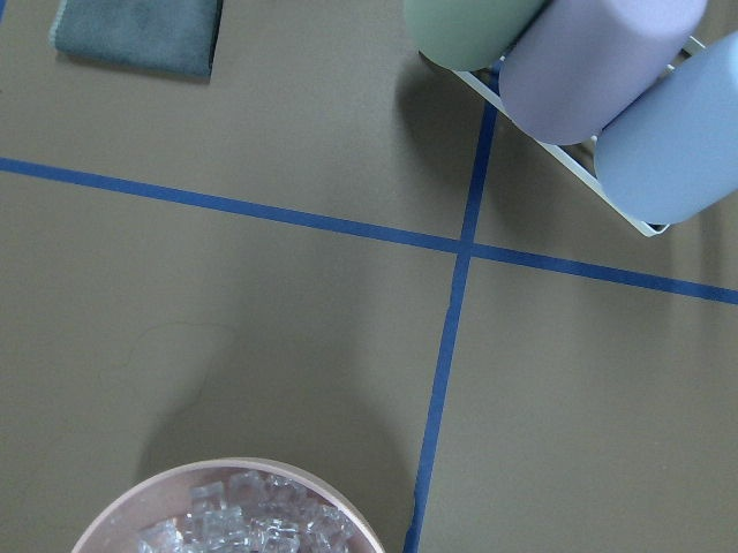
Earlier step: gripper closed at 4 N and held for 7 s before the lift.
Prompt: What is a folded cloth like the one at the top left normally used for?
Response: Wiping or drying things

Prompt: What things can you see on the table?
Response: Pastel cups on a white rack, a bowl of clear chunks, a folded dark cloth, blue lines

Prompt: Find the depth of the point at x=715, y=118.
Response: around 24.9 centimeters

Prompt: depth of the cup rack at x=563, y=158
Response: around 38.8 centimeters

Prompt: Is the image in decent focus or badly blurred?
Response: Decent focus, slightly grainy

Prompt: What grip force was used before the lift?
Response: The gripper closed at 4 N.

